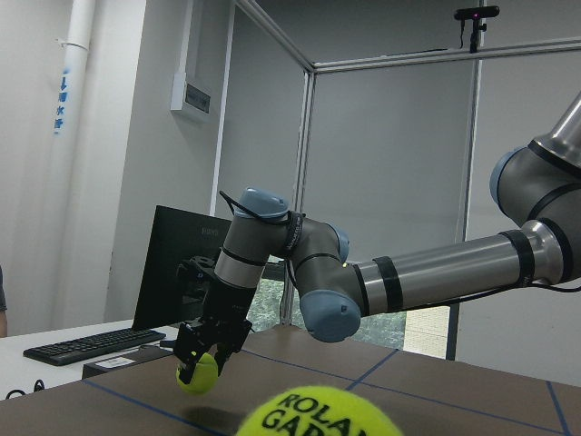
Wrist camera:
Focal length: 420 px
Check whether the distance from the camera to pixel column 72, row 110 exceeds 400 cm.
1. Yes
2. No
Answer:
2. No
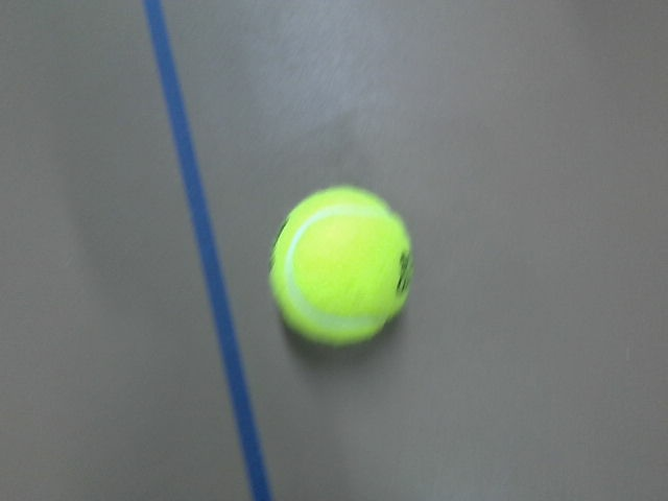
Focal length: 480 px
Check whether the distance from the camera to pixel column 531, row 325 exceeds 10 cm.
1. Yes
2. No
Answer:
1. Yes
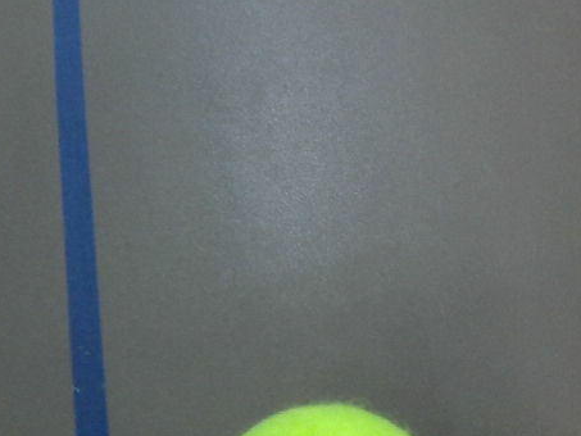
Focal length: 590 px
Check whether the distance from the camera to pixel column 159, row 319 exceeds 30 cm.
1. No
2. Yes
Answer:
1. No
